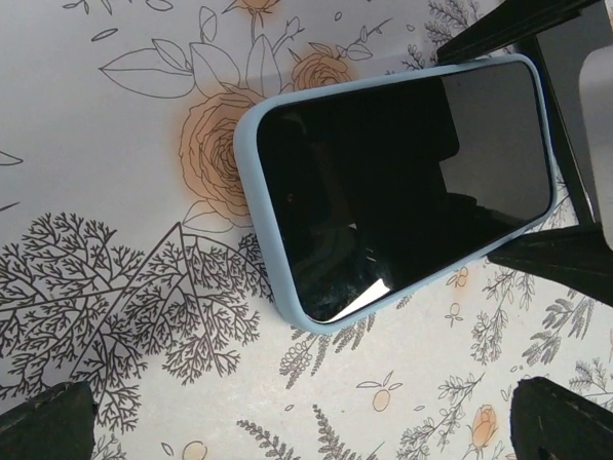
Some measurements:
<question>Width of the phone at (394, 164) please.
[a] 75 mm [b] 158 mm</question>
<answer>a</answer>
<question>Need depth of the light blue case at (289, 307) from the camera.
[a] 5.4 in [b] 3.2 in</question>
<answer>a</answer>
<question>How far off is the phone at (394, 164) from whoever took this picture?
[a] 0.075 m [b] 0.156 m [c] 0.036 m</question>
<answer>b</answer>
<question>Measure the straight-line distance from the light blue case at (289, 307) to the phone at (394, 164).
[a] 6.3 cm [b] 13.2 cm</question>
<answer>a</answer>
